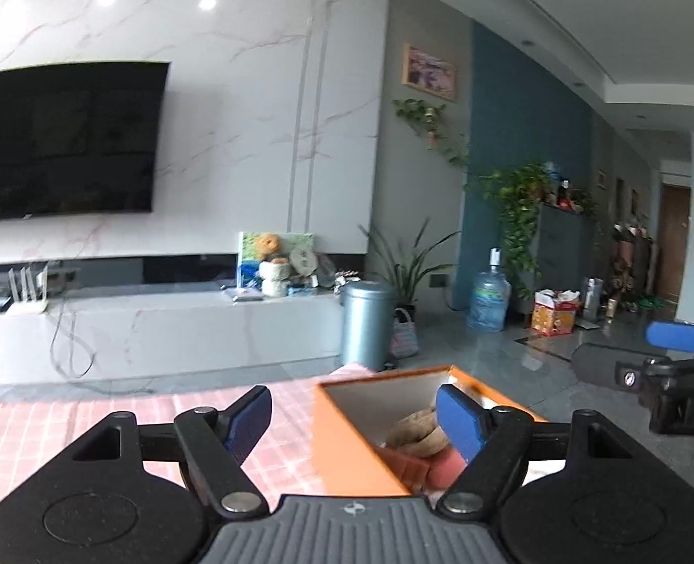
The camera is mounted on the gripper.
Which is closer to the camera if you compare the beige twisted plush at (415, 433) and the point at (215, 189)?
the beige twisted plush at (415, 433)
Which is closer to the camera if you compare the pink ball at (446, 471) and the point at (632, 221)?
the pink ball at (446, 471)
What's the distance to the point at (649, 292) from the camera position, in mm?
roughly 4239 mm
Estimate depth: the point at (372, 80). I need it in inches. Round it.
roughly 77 in
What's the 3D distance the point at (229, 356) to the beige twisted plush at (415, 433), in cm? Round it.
roughly 134 cm
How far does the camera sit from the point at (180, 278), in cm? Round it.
roughly 167 cm
